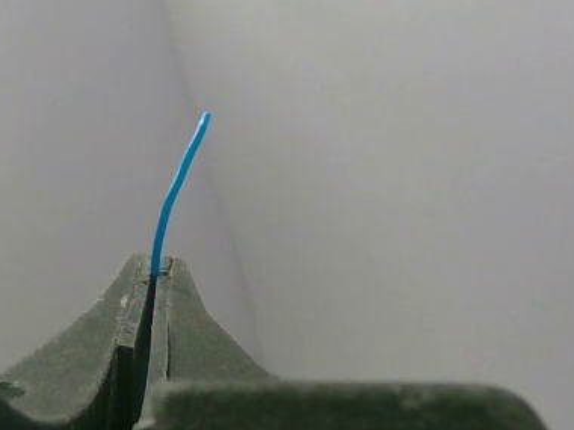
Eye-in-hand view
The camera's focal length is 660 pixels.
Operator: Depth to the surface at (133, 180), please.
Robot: about 0.960 meters
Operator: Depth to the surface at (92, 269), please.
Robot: about 0.923 meters
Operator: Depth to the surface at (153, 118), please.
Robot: about 0.977 meters
